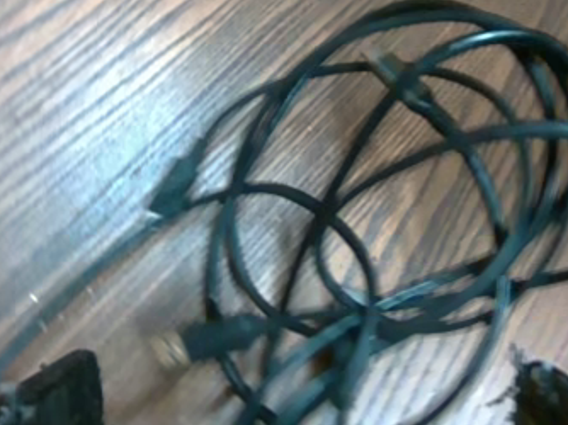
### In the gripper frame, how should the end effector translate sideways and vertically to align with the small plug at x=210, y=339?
You'd move 4.1 cm left and 7.8 cm down.

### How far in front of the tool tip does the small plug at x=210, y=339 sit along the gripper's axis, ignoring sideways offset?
That'd be 10.0 cm.

